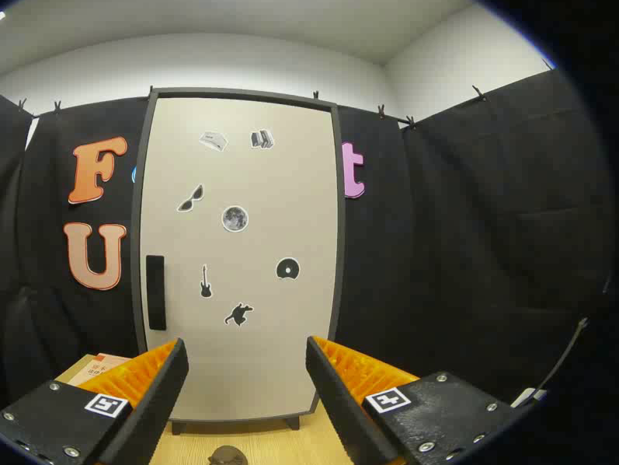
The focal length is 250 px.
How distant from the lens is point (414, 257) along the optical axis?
1.22 m

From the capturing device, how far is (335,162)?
482 mm

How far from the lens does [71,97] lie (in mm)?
675

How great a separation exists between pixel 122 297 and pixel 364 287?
1023mm

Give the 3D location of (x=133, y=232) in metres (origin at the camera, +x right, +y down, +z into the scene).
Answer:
(-0.283, 0.000, 0.342)

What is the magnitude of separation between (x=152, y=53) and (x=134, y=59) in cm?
11.2

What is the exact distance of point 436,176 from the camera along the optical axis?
45.20 inches

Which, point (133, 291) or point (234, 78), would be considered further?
point (234, 78)

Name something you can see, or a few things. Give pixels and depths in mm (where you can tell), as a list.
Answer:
- thin cable (562, 358)
- dark vertical handle (156, 292): 336 mm
- cardboard box (98, 367): 469 mm
- tall beige shoe cabinet (240, 257): 408 mm

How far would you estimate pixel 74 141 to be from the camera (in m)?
0.68

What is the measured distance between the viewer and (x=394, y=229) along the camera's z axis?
118.0 cm

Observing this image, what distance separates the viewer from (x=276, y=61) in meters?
1.16

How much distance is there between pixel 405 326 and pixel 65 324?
5.331ft

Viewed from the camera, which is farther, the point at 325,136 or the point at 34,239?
the point at 34,239

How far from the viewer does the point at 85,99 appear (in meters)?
0.71

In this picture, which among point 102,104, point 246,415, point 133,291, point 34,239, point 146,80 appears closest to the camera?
point 133,291

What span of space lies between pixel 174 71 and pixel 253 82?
0.43 m

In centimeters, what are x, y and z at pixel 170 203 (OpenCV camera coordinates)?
(-22.2, -5.6, 36.5)
